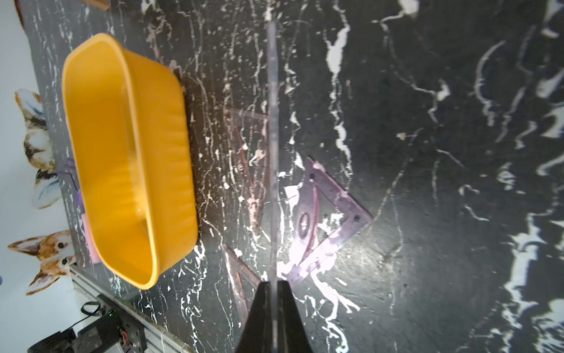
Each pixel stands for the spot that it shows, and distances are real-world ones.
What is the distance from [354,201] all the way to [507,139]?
0.09 m

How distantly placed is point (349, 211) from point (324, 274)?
61mm

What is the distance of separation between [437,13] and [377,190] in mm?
104

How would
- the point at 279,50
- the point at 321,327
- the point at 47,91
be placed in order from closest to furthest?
the point at 279,50 < the point at 321,327 < the point at 47,91

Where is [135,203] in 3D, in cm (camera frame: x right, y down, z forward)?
(-22.0, 3.7, 31.5)

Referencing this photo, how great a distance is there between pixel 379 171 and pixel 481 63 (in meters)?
0.07

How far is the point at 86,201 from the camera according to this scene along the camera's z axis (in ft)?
0.88

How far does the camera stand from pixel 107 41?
17.7 centimetres

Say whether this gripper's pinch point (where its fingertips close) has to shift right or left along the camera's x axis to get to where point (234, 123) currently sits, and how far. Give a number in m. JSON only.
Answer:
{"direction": "left", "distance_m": 0.041}

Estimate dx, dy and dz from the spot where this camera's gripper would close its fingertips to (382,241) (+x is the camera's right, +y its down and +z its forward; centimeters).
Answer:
(8.1, -0.7, 5.4)

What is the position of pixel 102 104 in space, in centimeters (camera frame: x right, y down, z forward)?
(-23.7, -9.6, 27.3)

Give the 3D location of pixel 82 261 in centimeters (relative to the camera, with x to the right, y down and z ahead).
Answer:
(-52.1, 21.1, 53.7)

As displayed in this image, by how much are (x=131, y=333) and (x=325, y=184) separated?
1.687ft

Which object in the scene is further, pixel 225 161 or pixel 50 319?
pixel 50 319

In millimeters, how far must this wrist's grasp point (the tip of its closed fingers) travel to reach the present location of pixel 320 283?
104

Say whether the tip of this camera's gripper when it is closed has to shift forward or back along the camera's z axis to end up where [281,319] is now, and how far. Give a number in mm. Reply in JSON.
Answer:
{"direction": "back", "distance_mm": 26}

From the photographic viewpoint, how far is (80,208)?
47.9cm

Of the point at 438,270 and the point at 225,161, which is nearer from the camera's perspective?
the point at 438,270

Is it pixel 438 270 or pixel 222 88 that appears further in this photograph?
pixel 222 88

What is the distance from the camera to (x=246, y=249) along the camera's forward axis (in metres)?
0.22

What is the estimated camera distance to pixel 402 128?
0.13m

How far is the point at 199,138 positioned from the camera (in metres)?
0.23

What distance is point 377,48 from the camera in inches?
5.19

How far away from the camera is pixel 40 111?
0.54 metres

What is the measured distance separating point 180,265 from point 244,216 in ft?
0.52

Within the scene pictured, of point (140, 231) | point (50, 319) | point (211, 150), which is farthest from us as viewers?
point (50, 319)

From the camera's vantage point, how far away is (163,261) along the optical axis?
205 mm
